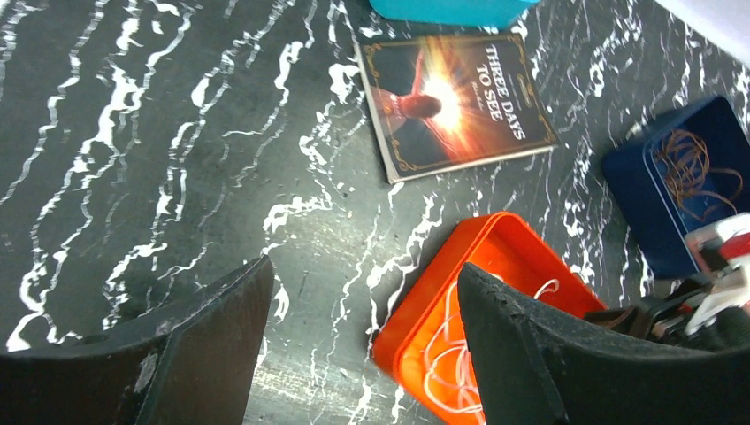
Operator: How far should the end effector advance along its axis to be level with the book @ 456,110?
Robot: About 26.1 cm along the axis.
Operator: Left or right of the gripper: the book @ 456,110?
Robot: I'd say right.
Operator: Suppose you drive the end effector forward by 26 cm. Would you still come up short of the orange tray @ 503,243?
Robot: No
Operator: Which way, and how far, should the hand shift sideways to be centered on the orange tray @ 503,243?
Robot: Estimate: 14.7 cm to the right.
